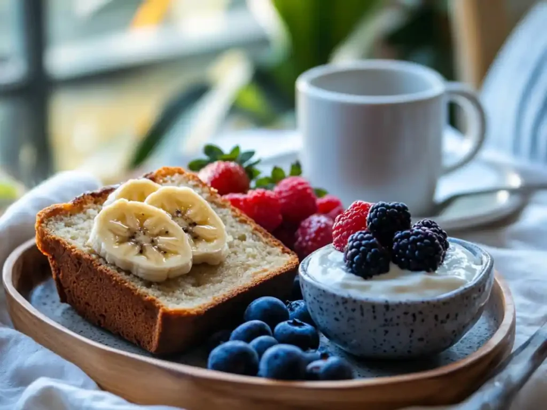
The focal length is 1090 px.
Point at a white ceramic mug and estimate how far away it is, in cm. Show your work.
Position in the image: (382, 130)
Edge pixels: (298, 123), (483, 138)
Size in the image = √((483 − 298)² + (138 − 123)²) = 186 px
Physical size ≈ 9.4 cm
Distance = focal length × physical size / size in the image = 1090 × 9.4 / 186 = 55.1 cm
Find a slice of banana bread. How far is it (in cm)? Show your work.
Position in the image: (174, 296)
Edge pixels: (51, 266), (290, 283)
Size in the image = √((290 − 51)² + (283 − 266)²) = 240 px
Physical size ≈ 9.8 cm
Distance = focal length × physical size / size in the image = 1090 × 9.8 / 240 = 44.5 cm
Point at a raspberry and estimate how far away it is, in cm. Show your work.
Position in the image: (350, 223)
Edge pixels: (334, 246), (365, 202)
Size in the image = √((365 − 334)² + (246 − 202)²) = 54 px
Physical size ≈ 2.2 cm
Distance = focal length × physical size / size in the image = 1090 × 2.2 / 54 = 44.4 cm
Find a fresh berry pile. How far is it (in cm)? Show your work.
Position in the image: (275, 345)
Edge pixels: (211, 336), (349, 363)
Size in the image = √((349 − 211)² + (363 − 336)²) = 141 px
Physical size ≈ 5.2 cm
Distance = focal length × physical size / size in the image = 1090 × 5.2 / 141 = 40.2 cm
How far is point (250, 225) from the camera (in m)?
0.487
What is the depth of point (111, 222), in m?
0.442
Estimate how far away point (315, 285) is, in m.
0.409
